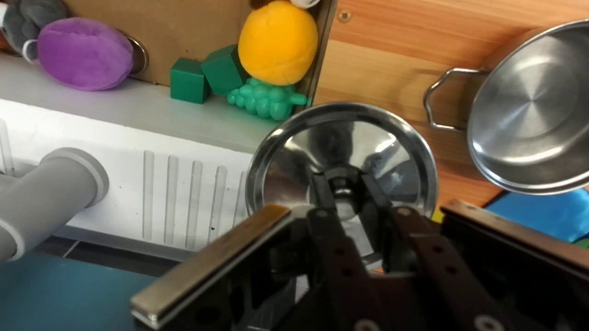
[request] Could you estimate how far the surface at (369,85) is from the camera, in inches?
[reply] 8.6in.
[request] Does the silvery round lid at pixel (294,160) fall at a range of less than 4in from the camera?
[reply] No.
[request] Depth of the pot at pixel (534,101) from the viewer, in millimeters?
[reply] 204mm.
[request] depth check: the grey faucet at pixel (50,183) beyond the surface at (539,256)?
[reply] Yes.
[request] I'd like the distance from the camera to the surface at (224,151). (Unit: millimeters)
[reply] 246mm.
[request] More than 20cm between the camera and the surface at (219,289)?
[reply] No.
